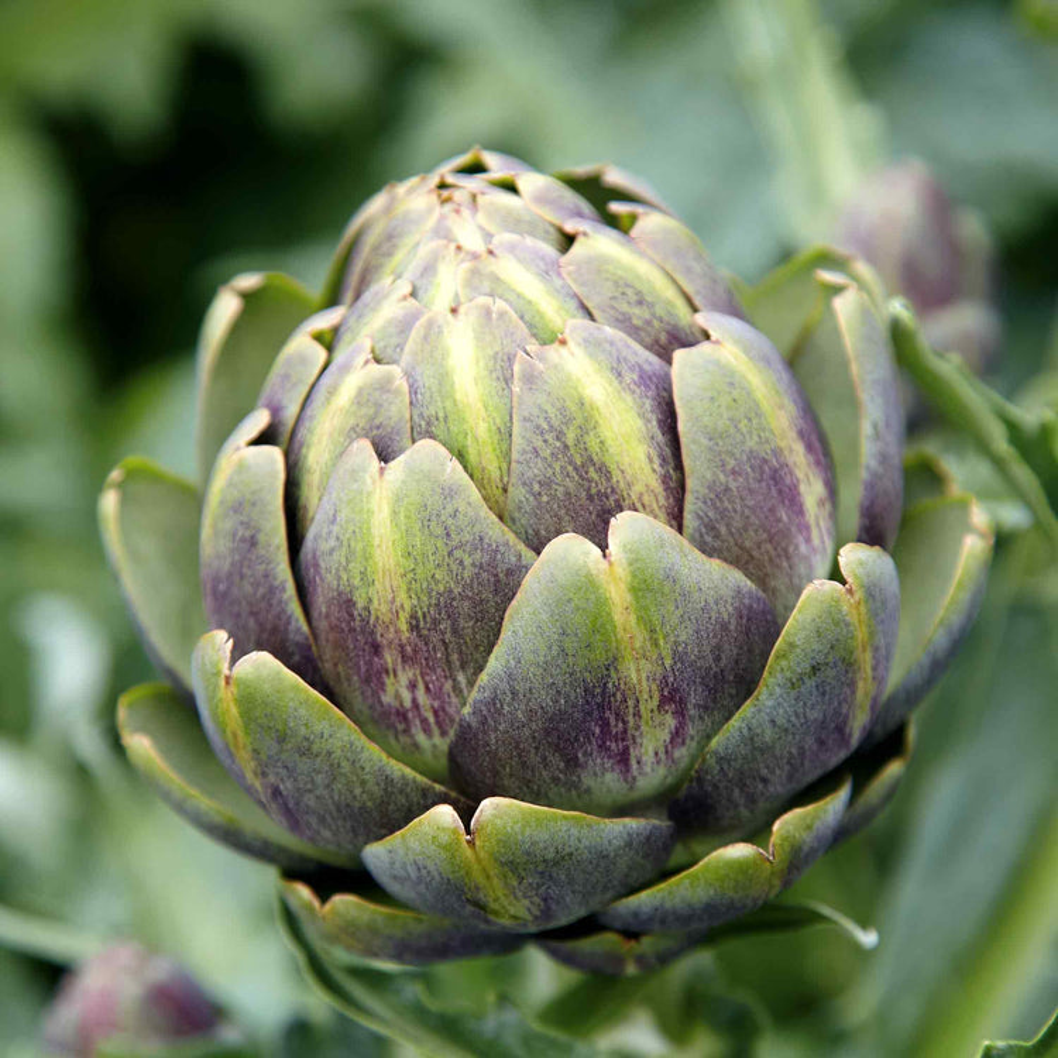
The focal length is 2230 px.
The span of the artichoke at [538, 573] from edge to edge is 9.8cm.
The camera's distance to the artichoke at [538, 573] comes out to 24.2cm.
